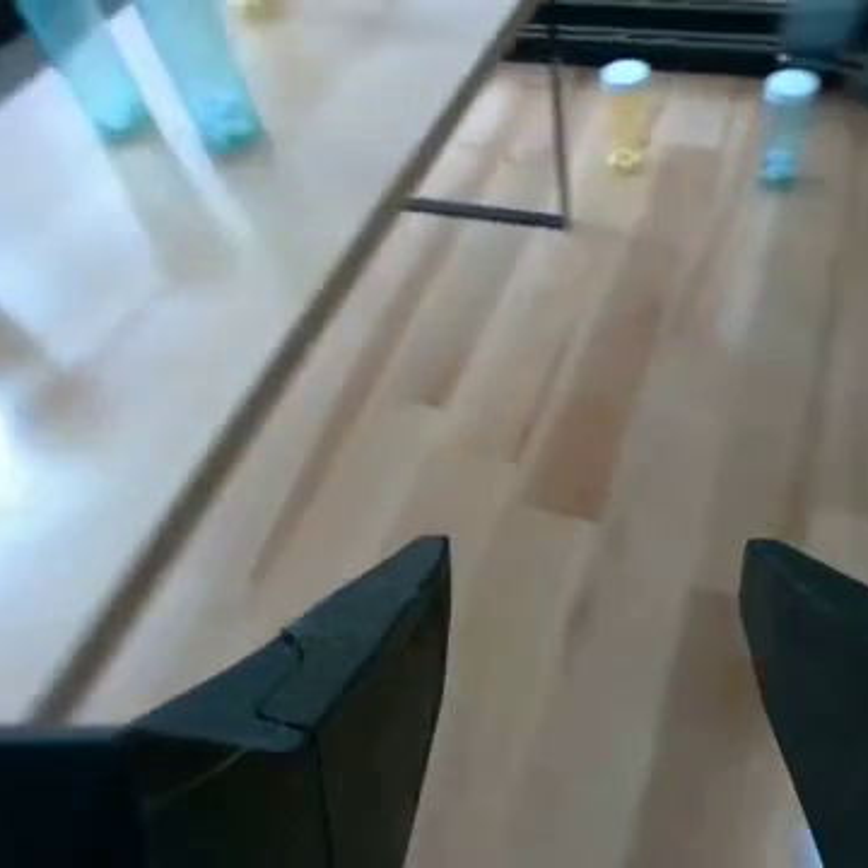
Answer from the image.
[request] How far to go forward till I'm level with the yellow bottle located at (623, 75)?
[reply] 39.9 cm
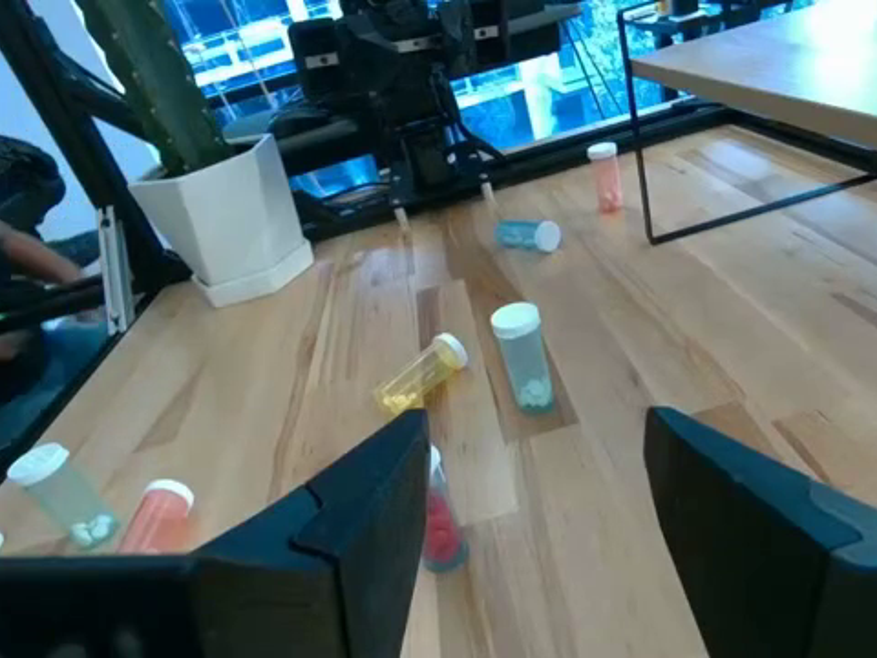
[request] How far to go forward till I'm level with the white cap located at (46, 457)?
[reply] 17.8 cm
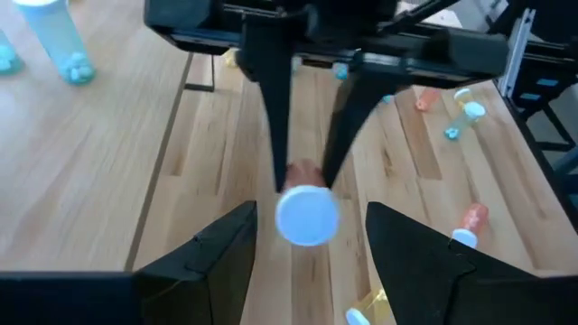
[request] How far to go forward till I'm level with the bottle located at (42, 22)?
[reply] 9.4 cm
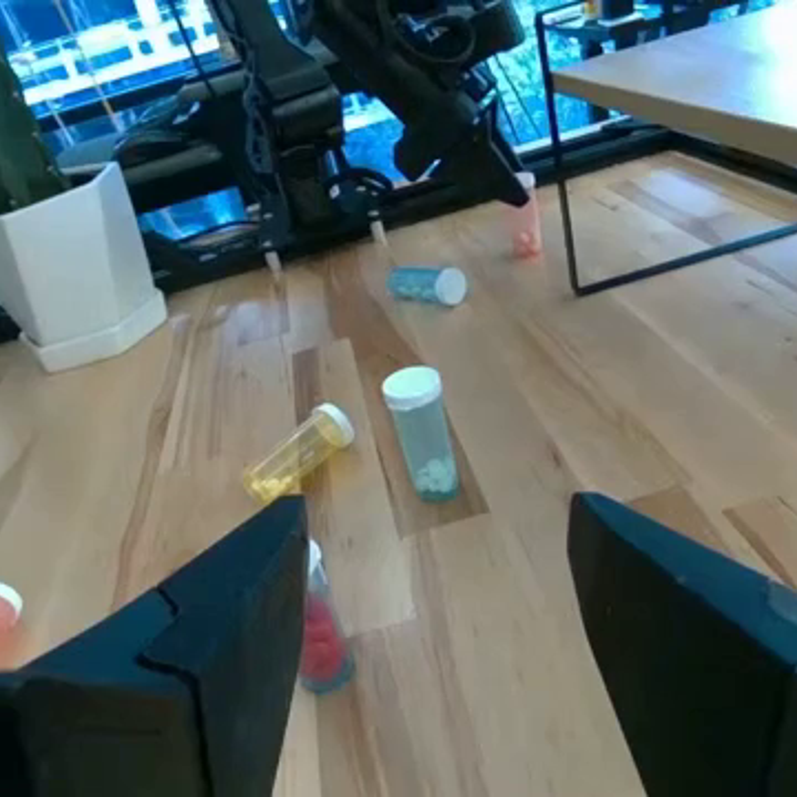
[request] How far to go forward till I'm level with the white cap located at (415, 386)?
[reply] 20.6 cm
